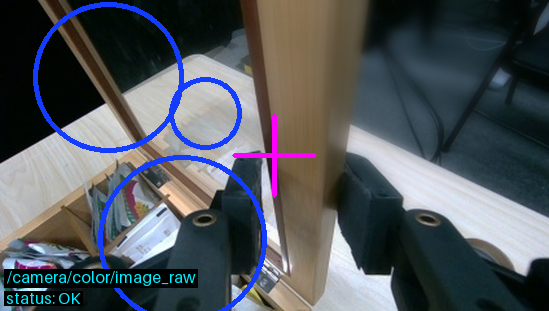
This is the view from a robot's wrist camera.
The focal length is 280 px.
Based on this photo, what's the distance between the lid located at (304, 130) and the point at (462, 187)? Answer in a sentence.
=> The segment joining the lid located at (304, 130) and the point at (462, 187) has a length of 30.5 centimeters.
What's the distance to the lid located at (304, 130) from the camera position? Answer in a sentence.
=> The lid located at (304, 130) lies at roughly 7.4 centimeters from the camera.
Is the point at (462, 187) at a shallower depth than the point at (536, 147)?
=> Yes
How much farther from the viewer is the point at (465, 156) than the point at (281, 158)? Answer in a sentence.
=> The distance from the camera to the point at (465, 156) exceeds that to the point at (281, 158) by 98.7 centimeters.
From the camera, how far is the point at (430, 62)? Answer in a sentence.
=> The range from the camera to the point at (430, 62) is 146.2 centimeters.
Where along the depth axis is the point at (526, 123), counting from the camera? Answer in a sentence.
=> The point at (526, 123) lies at roughly 113.5 centimeters from the camera.
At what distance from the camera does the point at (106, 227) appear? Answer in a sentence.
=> The depth of the point at (106, 227) is 22.4 centimeters.
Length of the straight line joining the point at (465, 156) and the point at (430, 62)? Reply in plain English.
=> Straight-line distance, the point at (465, 156) to the point at (430, 62): 62.9 centimeters.
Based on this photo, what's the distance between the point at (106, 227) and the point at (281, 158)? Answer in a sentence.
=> The point at (106, 227) and the point at (281, 158) sit about 20.1 centimeters from each other.
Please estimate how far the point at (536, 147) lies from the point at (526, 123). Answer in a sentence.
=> The actual distance between the point at (536, 147) and the point at (526, 123) is close to 12.2 centimeters.
